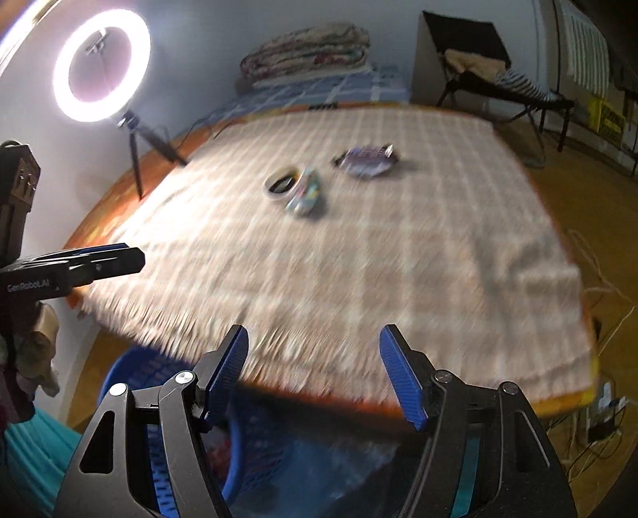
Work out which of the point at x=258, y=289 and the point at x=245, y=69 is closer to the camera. Looks like the point at x=258, y=289.
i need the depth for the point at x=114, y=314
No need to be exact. Somewhere near 23 cm.
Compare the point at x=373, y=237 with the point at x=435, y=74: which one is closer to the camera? The nearer one is the point at x=373, y=237.
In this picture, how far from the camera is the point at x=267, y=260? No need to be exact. 23 cm or so.
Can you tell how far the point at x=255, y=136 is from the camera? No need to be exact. The point at x=255, y=136 sits about 45 cm away.
